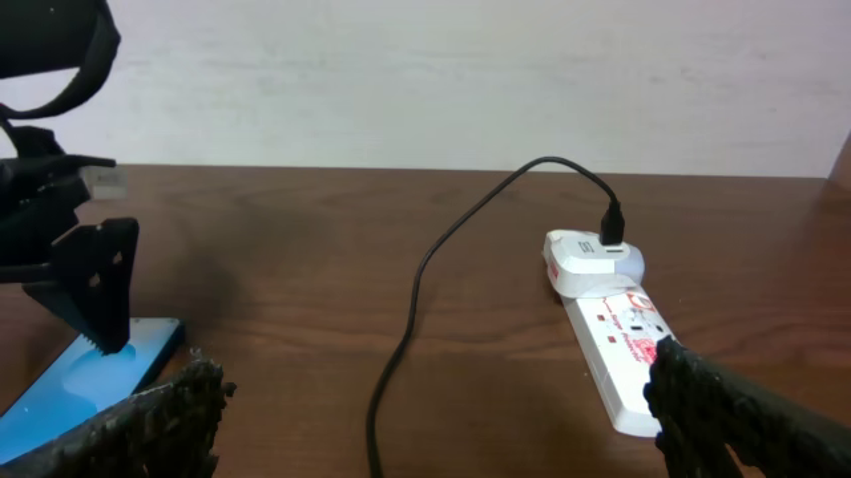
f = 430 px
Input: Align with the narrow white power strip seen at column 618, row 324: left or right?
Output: right
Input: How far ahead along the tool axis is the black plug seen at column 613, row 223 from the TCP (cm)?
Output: 23.6
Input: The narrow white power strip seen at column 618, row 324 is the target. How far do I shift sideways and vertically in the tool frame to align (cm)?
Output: right: 14.2, down: 11.6
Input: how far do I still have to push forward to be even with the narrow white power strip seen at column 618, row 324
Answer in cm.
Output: 18.7
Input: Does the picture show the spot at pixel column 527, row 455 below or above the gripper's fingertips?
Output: below
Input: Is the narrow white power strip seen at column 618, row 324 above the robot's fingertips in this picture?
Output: yes
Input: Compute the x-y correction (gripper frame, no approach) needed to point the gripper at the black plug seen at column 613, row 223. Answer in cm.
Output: right: 14.7, down: 5.8
